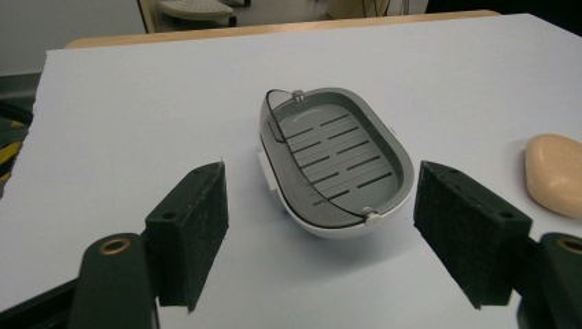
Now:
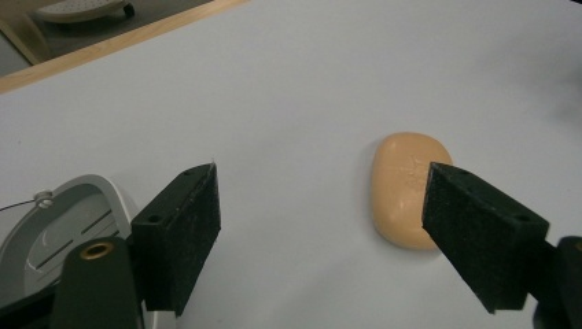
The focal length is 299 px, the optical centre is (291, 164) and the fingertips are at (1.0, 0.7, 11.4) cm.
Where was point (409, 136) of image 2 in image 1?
[556, 138]
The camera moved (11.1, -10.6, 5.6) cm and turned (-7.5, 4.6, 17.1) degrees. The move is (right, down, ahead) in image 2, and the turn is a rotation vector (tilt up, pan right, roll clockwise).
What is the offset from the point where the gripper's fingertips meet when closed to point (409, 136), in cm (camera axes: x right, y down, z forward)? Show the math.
Match in image 1: (556, 138)
Lens distortion: small
Without the rotation = (556, 138) rotated by (7.5, -4.6, -17.1) degrees = (501, 29)
Parallax in y = 29 - 136 = -107 px
Pixels from centre = 29 - 164 = -135 px
Depth = (focal length × move down - pixels from centre × move ahead) / parallax = (299 × (-10.6) - (-135) × 5.6) / (-107) = (-3169.4 - (-756)) / (-107) = -2413.4 / (-107) = 22.6 cm
Right of the camera ≈ 9.0 cm
Down from the camera ≈ -2.2 cm
From the fingertips = (right, down, depth) - fingertips = (9.0, -2.2, 22.6) - (1.0, 0.7, 11.4) = (8.0, -2.9, 11.2) cm
Is that point where the fingertips would close? no
